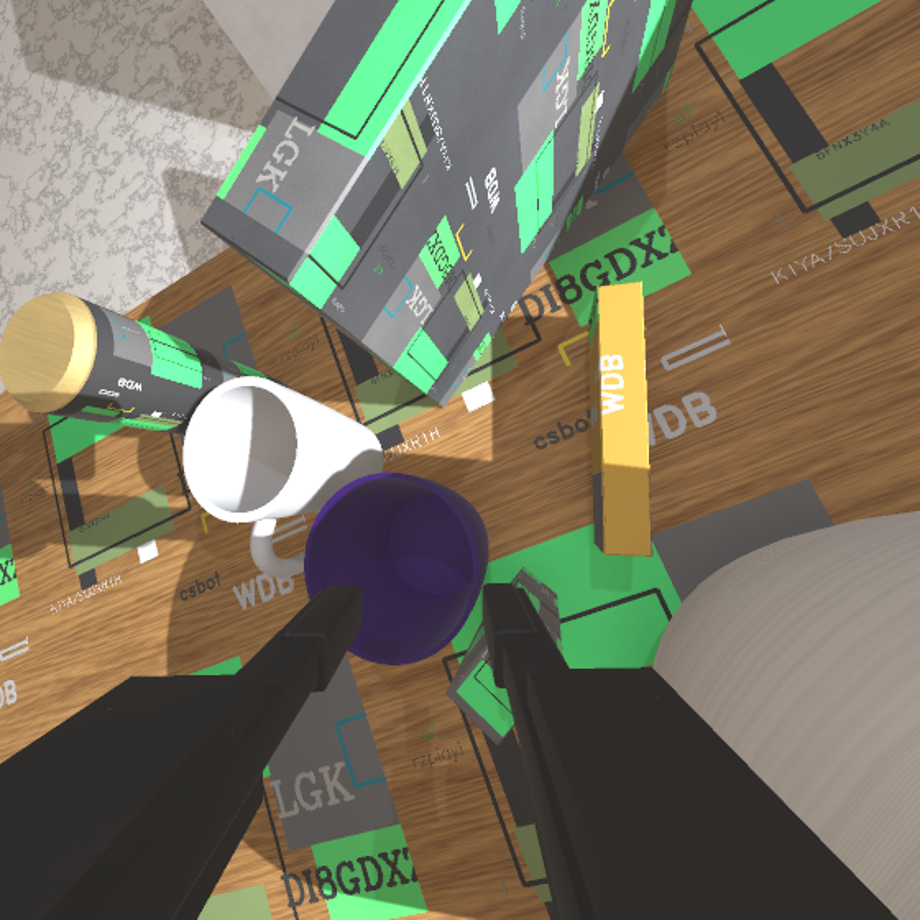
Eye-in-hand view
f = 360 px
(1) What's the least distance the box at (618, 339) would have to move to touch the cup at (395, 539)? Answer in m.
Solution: 0.06 metres
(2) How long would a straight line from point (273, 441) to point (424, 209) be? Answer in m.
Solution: 0.17 metres
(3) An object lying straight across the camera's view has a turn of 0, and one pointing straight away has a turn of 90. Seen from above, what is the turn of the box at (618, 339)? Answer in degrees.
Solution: 90 degrees
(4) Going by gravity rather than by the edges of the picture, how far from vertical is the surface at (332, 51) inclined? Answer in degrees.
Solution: 90 degrees
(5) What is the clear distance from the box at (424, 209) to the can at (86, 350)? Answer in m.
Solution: 0.08 metres
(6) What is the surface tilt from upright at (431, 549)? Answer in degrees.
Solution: 90 degrees
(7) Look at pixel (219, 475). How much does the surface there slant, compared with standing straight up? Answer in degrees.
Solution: 2 degrees
